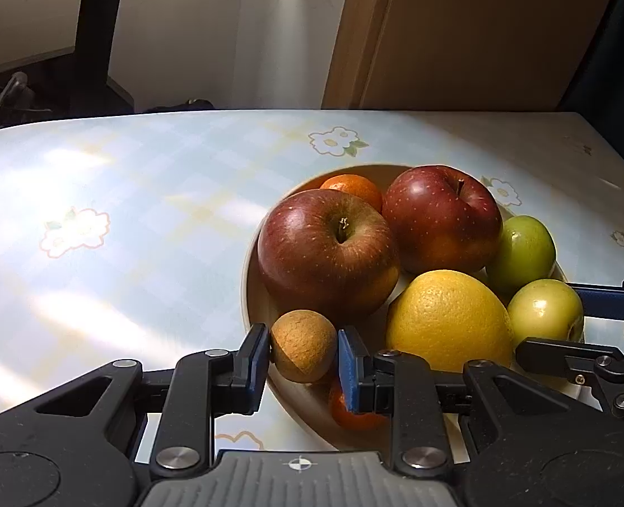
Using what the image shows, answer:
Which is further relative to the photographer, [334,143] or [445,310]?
[334,143]

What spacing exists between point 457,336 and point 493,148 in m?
0.262

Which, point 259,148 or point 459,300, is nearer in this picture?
point 459,300

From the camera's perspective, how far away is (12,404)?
156mm

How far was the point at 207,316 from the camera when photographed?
0.690 ft

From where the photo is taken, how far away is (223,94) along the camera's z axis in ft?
3.249

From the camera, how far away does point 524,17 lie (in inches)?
13.69

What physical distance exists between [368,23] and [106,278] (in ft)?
0.976

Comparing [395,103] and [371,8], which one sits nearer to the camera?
[371,8]

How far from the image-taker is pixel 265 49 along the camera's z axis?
2.232 feet

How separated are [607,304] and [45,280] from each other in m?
0.316

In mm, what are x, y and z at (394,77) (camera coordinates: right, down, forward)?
(80, -169, 376)

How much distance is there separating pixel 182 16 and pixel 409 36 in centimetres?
67.1

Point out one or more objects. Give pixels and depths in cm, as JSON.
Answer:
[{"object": "small brown rough-skinned round fruit", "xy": [303, 345], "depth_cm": 13.7}]

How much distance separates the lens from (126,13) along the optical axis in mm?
732

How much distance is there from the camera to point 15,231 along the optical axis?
0.708 ft

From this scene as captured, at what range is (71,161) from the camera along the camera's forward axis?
262 mm

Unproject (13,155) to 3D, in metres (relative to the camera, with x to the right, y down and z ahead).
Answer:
(-0.230, -0.073, 0.256)
